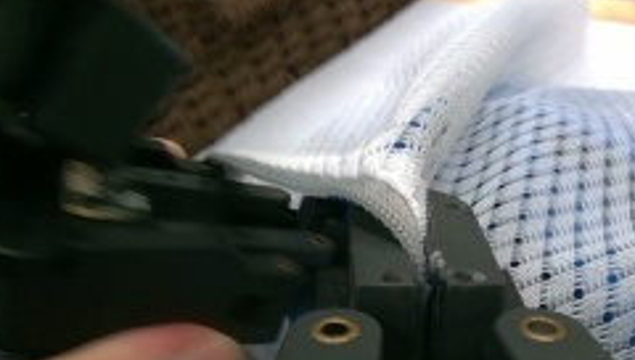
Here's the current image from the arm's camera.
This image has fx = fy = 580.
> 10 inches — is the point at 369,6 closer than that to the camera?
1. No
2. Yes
1. No
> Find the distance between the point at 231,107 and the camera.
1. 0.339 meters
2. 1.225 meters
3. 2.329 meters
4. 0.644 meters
1. 0.339 meters
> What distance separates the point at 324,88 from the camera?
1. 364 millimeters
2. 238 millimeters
1. 364 millimeters
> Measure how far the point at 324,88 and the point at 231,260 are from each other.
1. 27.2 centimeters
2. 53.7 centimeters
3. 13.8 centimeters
1. 27.2 centimeters
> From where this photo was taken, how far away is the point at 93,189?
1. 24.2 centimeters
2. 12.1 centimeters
2. 12.1 centimeters
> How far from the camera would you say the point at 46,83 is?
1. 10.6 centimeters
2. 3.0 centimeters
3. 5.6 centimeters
1. 10.6 centimeters
